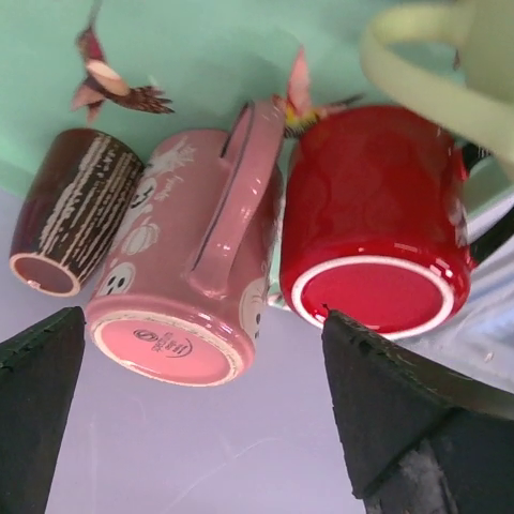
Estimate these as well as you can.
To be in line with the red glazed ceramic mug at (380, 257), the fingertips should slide 71 millimetres to the right.
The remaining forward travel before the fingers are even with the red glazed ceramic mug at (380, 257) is 37 millimetres.
